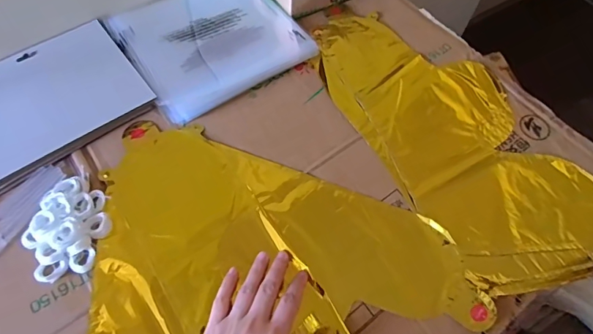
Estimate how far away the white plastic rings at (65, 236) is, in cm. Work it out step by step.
Edge pixels: (86, 181), (34, 277)
Real size ≈ 10.9 cm
Apparent size = sqrt((86 - 34)^2 + (277 - 181)^2) = 109 px
Focal length ≈ 420 px
Distance from the camera = focal length * real size / apparent size = 420 * 10.9 / 109 = 42.0 cm
